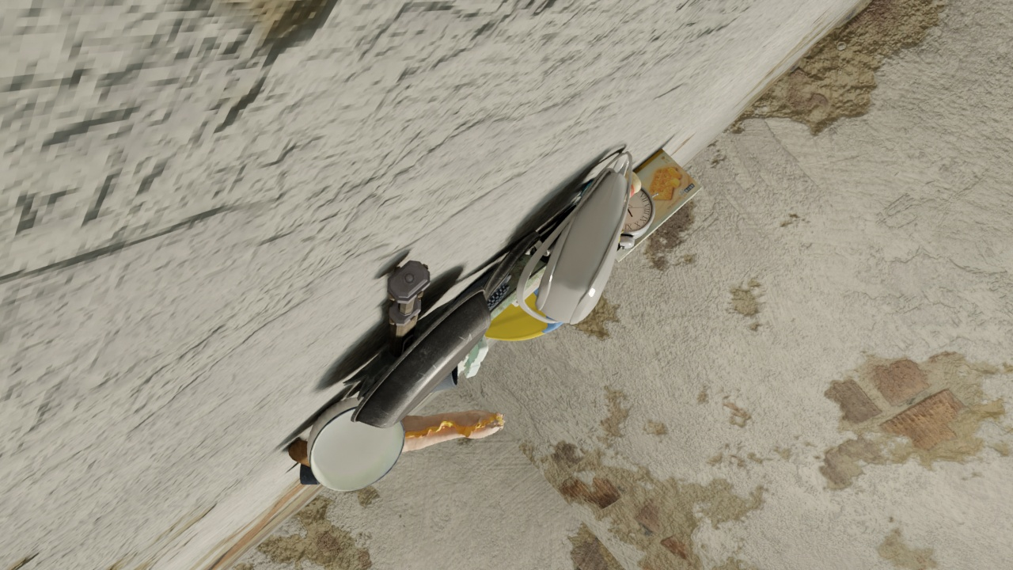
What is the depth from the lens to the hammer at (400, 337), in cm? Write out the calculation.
Edge pixels: (425, 264), (350, 395)
Actual size across the view ≈ 13.3 cm
Apparent size = √((425 − 350)² + (395 − 264)²) = 151 px
Focal length ≈ 730 px
Distance = focal length × actual size ÷ apparent size = 730 × 13.3 ÷ 151 = 64.3 cm
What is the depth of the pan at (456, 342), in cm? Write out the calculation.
Edge pixels: (354, 420), (538, 236)
Actual size across the view ≈ 28.6 cm
Apparent size = √((538 − 354)² + (420 − 236)²) = 260 px
Distance = focal length × actual size ÷ apparent size = 730 × 28.6 ÷ 260 = 80.3 cm
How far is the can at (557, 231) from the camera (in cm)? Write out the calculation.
Edge pixels: (572, 205), (539, 257)
Actual size across the view ≈ 8.5 cm
Apparent size = √((572 − 539)² + (257 − 205)²) = 62 px
Distance = focal length × actual size ÷ apparent size = 730 × 8.5 ÷ 62 = 100.1 cm
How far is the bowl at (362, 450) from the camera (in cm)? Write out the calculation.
Edge pixels: (307, 442), (404, 442)
Actual size across the view ≈ 11.8 cm
Apparent size = 404 − 307 = 97 px
Distance = focal length × actual size ÷ apparent size = 730 × 11.8 ÷ 97 = 88.8 cm
